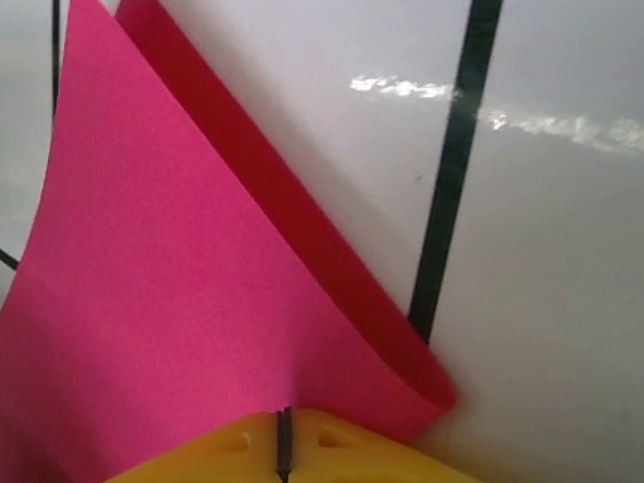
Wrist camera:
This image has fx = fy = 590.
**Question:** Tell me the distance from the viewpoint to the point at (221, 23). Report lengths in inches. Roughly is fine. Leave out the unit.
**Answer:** 4

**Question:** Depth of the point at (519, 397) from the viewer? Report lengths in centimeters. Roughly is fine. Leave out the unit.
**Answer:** 8

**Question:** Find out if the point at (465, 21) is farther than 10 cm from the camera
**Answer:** no

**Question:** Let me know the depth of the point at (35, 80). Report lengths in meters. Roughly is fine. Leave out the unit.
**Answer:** 0.14

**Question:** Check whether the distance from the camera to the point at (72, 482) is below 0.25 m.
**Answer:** yes

